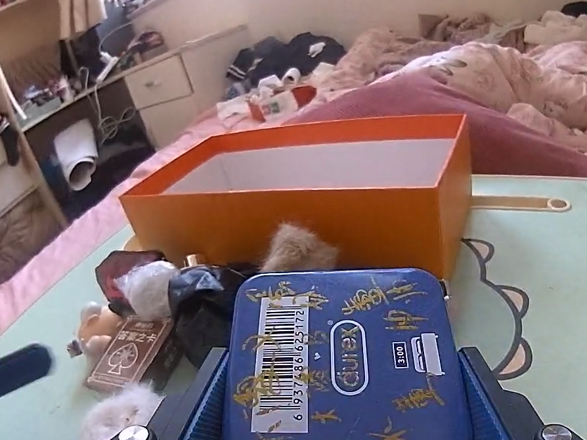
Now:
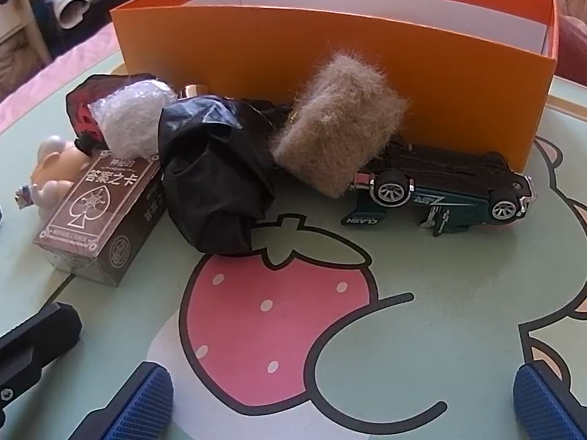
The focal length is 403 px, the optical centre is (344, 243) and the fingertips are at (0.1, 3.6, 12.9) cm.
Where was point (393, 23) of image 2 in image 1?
[318, 191]
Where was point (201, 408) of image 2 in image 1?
out of view
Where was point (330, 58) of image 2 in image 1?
[277, 227]
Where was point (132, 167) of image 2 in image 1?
[152, 328]
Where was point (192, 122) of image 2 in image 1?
[190, 290]
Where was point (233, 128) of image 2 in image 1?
[218, 290]
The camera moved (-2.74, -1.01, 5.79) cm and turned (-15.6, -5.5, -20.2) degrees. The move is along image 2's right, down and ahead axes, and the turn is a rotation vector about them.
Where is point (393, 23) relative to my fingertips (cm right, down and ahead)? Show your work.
Match in image 1: (318, 191)
Lens distortion: too large to triangulate
Depth by eye ~ 13.0 cm
Right of the camera ~ 1.8 cm
Down from the camera ~ -8.0 cm
From the fingertips = (right, down, depth) - fingertips = (1.8, -8.0, 13.0) - (0.1, 3.6, 12.9) = (1.7, -11.6, 0.1) cm
Between the fingers? no
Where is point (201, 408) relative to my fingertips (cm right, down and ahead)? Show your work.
Match in image 1: out of view, so can't triangulate
Depth by eye ~ 11.2 cm
Right of the camera ~ -4.4 cm
Down from the camera ~ 5.1 cm
From the fingertips = (right, down, depth) - fingertips = (-4.4, 5.1, 11.2) - (0.1, 3.6, 12.9) = (-4.5, 1.5, -1.7) cm
Between the fingers? maybe
